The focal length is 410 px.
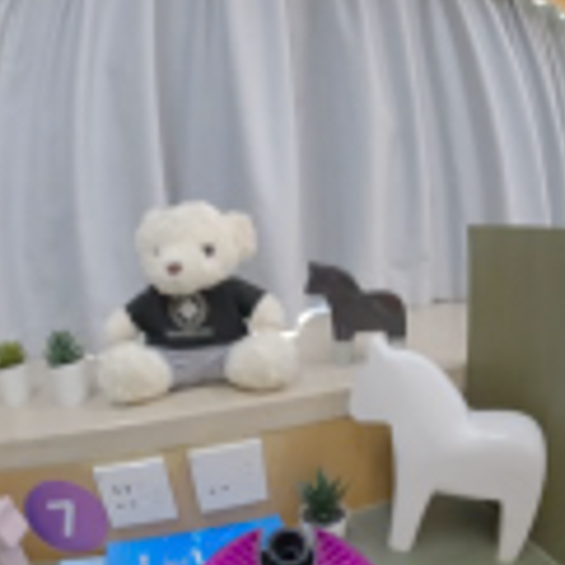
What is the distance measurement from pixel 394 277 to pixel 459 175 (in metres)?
0.360

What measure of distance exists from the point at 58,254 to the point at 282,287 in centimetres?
50.8

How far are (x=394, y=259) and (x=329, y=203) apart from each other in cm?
21.8

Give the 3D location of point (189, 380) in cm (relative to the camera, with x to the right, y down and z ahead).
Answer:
(-12.1, 12.3, 50.5)

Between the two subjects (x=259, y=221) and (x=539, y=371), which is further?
(x=259, y=221)

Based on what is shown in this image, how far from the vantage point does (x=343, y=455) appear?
48.9 centimetres

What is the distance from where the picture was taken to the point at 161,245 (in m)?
0.492

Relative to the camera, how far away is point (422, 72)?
1020 mm

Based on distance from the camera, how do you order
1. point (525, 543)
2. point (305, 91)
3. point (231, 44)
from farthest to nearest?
point (305, 91) > point (231, 44) > point (525, 543)

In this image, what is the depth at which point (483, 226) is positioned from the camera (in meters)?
0.479

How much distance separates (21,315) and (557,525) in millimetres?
1062

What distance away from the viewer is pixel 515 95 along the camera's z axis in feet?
3.316

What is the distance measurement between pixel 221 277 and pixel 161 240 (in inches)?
3.56

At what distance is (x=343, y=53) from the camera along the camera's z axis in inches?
36.55

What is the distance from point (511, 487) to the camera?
34.4 cm

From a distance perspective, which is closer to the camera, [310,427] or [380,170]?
[310,427]

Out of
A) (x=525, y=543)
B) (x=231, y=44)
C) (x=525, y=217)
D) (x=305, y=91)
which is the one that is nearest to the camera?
(x=525, y=543)

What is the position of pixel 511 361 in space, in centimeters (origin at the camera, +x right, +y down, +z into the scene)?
(28.2, 8.5, 44.1)

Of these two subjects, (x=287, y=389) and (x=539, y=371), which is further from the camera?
(x=287, y=389)

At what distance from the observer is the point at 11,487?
1.219ft

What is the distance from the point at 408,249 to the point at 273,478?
2.436 ft

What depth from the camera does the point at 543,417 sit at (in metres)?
0.382

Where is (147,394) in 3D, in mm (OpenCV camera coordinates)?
(-166, 131, 466)
